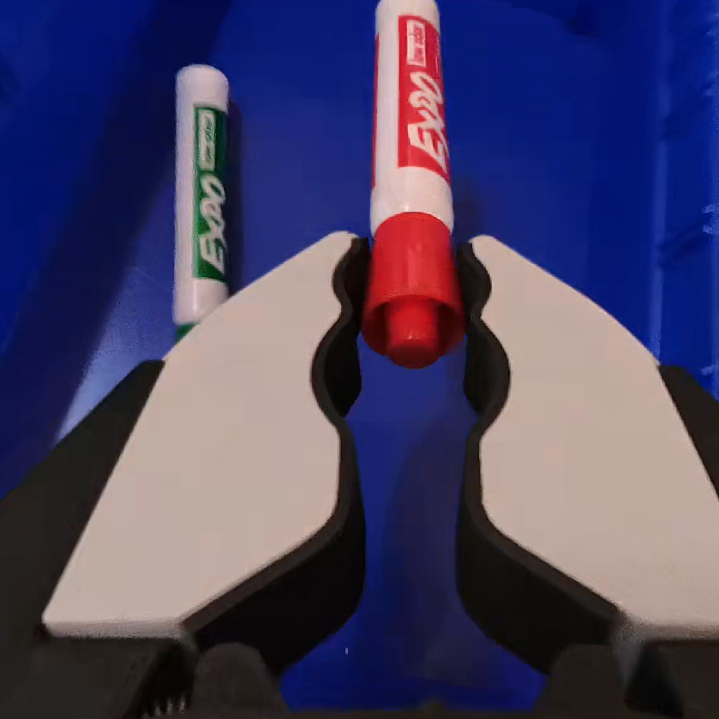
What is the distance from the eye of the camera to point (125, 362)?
8.96 inches

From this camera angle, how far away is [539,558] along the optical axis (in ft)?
0.230

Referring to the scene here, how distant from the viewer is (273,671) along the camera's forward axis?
7.9 centimetres

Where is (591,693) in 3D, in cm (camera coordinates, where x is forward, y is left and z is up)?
(6.0, -2.0, -2.7)

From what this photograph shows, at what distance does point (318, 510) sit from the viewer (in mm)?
77

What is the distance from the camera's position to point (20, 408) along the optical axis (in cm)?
22.0

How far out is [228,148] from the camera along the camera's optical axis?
0.824ft

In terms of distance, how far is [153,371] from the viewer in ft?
0.316

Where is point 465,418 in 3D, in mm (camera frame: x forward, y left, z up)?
(236, -37, -18)

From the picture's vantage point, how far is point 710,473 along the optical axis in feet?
0.254

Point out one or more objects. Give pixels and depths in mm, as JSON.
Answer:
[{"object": "green marker", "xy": [201, 186], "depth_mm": 226}, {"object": "red marker", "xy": [410, 141], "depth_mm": 141}]
